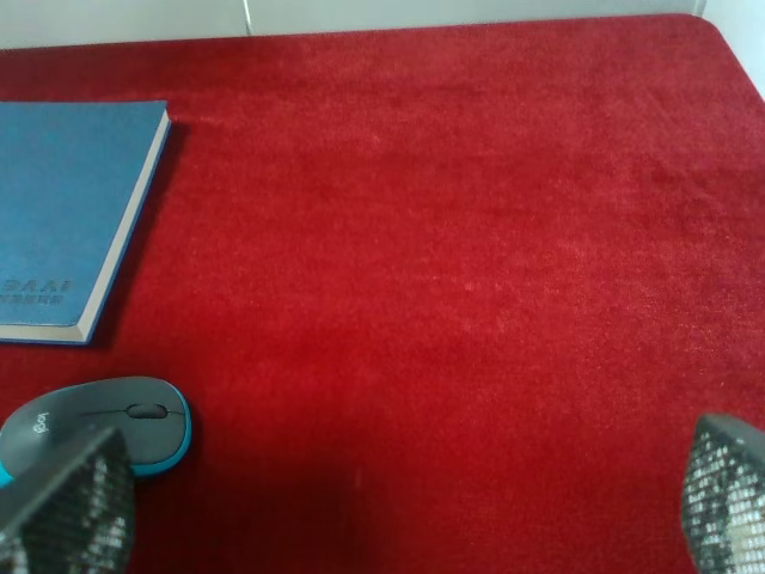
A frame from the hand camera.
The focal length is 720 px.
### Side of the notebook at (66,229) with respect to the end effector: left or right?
left

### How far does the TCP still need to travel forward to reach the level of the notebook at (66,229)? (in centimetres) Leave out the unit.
34.6

